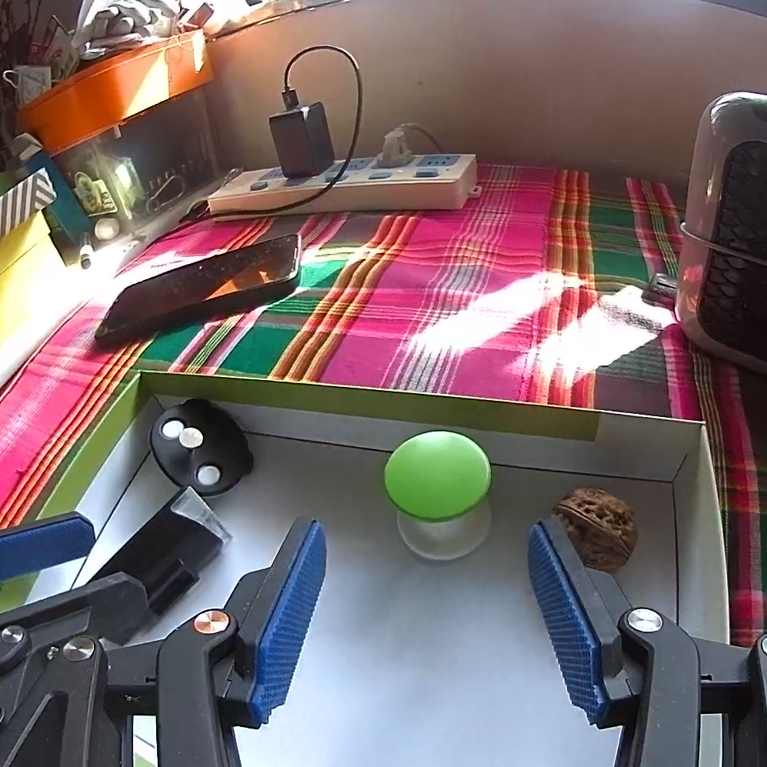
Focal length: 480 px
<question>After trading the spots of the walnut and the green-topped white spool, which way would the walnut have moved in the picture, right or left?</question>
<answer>left</answer>
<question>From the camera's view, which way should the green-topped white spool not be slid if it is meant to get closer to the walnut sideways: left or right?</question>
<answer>left</answer>
